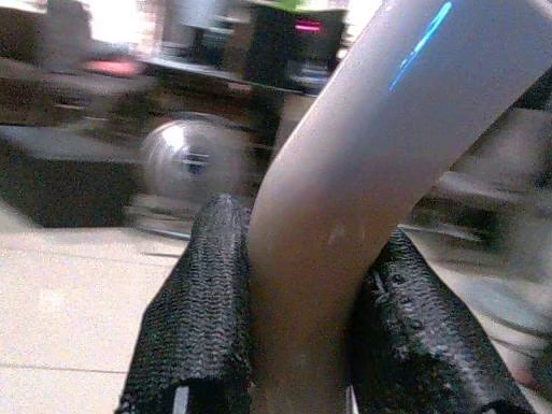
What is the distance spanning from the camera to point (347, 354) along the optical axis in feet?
0.245

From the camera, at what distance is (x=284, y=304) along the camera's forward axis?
2.76 inches

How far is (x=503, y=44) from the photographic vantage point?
0.201ft

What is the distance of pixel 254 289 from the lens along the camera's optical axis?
7.1 cm

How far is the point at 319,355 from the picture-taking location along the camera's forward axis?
0.074 m

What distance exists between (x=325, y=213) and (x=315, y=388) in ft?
0.106

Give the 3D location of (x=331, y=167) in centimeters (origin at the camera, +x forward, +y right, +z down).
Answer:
(6.4, 0.8, -0.6)

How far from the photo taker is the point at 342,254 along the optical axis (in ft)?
0.217

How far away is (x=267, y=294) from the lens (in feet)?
0.231

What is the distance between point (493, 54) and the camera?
0.201 feet

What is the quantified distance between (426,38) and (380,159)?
0.70 inches

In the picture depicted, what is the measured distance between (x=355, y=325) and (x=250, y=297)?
0.017 metres

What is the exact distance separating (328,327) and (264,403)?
0.020m

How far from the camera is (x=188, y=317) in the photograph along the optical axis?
57mm

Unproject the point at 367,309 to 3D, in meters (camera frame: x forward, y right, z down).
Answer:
(0.067, 0.013, 0.015)

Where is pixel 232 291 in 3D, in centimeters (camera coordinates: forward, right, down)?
(6.1, -0.6, 1.2)

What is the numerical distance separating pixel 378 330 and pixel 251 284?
2.1 centimetres
